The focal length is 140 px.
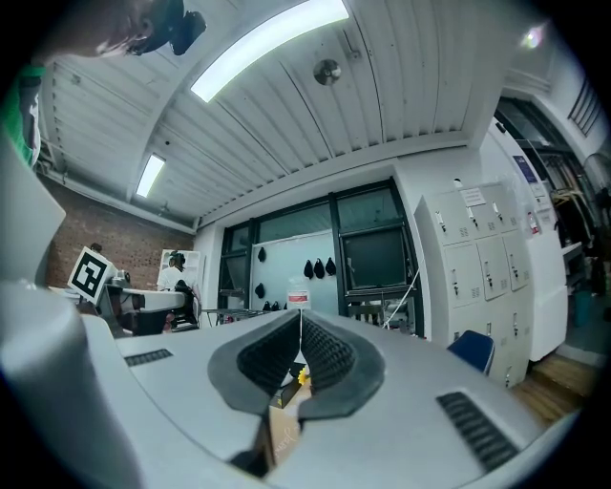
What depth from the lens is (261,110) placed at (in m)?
1.217

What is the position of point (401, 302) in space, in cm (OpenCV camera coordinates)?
(96.4, 60.3, 118.5)

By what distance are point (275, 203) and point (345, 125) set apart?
1.634 metres

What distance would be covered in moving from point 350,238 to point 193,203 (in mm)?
3372

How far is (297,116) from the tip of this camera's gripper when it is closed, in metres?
1.894

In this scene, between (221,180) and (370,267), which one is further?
(221,180)

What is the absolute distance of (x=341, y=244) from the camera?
76.07 inches

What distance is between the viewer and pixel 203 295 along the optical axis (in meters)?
2.742

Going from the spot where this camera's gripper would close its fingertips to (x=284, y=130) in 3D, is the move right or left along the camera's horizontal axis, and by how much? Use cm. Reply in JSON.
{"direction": "left", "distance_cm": 21.6}

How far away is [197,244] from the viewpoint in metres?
3.427

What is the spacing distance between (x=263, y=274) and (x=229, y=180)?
5.835ft

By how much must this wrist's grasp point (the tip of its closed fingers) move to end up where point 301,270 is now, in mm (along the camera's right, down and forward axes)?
(-14, 417, 2101)

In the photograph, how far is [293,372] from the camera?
20.04 inches

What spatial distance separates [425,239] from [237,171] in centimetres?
263.3

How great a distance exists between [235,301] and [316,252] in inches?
80.38

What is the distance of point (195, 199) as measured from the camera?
8.659 feet

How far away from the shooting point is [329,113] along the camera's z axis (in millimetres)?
1288

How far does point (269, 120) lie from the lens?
1355 mm

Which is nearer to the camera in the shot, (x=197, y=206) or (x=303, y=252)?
(x=303, y=252)

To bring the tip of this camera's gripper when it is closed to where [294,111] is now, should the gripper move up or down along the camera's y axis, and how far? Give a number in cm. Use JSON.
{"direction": "up", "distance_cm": 146.4}

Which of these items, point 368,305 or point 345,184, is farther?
point 345,184

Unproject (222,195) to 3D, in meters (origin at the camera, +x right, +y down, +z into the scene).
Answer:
(-1.608, -0.914, 2.640)

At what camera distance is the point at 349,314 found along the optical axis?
5.677 ft

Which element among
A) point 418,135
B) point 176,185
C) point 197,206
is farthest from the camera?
point 197,206

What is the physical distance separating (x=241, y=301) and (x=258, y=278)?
0.675 metres

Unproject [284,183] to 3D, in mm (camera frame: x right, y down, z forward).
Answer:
(-306, -937, 2288)

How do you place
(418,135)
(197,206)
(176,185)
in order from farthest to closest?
(197,206)
(176,185)
(418,135)
